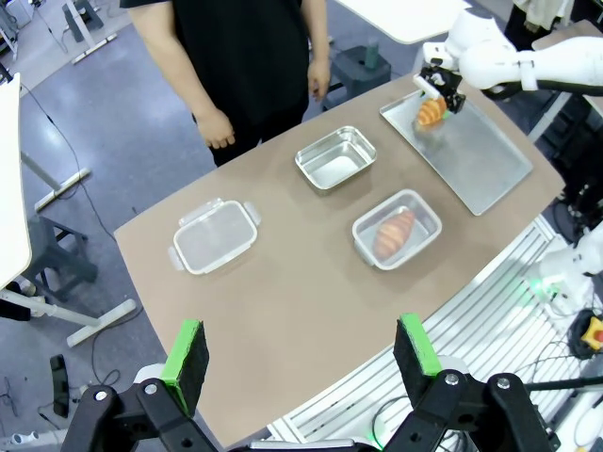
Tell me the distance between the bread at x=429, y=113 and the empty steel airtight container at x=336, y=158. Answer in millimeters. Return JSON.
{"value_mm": 307}

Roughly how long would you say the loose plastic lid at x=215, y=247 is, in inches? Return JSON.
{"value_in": 8.9}

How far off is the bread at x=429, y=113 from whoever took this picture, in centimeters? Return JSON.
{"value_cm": 88.7}

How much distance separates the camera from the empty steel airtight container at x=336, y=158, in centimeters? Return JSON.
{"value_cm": 87.7}

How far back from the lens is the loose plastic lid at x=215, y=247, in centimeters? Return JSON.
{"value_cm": 78.0}

